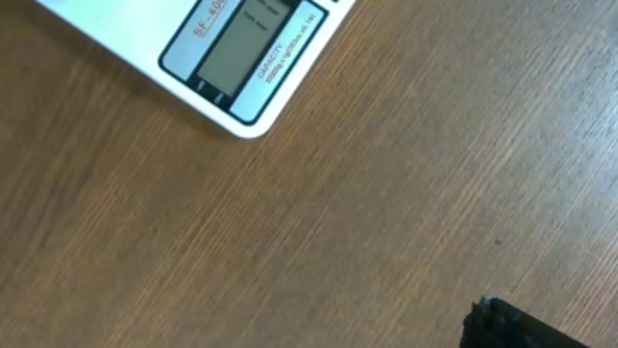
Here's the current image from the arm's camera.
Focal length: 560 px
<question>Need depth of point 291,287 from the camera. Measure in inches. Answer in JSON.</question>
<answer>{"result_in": 11.2}</answer>
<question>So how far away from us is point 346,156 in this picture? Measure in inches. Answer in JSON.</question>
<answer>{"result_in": 11.2}</answer>
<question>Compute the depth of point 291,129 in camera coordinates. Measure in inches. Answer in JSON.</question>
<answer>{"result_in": 11.1}</answer>
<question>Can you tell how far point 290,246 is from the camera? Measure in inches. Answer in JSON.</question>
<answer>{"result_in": 11.2}</answer>
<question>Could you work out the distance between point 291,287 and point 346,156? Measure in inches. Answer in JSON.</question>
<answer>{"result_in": 2.8}</answer>
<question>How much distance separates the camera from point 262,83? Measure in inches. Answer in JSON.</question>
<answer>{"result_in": 10.5}</answer>
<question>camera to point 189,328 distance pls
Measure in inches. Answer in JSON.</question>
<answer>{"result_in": 11.0}</answer>
